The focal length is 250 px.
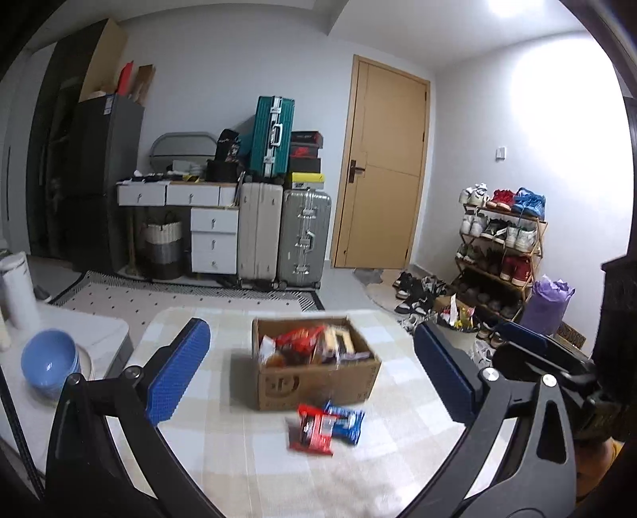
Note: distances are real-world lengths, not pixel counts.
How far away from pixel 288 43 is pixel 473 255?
3162 mm

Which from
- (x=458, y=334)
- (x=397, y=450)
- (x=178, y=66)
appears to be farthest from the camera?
(x=178, y=66)

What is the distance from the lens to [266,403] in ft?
1.31

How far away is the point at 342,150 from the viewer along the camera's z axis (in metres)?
2.70

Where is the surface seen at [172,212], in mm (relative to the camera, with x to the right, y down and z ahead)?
(-1364, -389, 2092)

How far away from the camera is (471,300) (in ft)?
6.32

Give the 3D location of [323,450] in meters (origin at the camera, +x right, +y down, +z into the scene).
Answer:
(0.021, 0.343, 0.315)

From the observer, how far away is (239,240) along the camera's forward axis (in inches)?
84.72

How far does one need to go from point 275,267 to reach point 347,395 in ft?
6.23

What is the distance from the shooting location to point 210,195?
1.96 meters

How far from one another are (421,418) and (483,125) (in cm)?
308.8

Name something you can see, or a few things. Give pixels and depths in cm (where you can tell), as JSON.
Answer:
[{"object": "red packet", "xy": [315, 432], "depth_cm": 34.8}, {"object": "counter", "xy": [239, 458]}, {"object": "snack-filled cardboard box", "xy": [319, 383], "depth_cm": 43.1}, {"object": "blue packet", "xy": [348, 422], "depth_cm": 37.4}]

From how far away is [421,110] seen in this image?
2.78 meters

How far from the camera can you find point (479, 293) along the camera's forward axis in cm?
190.4

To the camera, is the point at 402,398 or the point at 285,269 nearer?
the point at 402,398

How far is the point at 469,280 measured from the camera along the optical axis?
2.17 metres

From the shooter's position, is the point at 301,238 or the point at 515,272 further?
the point at 301,238

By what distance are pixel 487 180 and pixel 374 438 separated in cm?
282.2
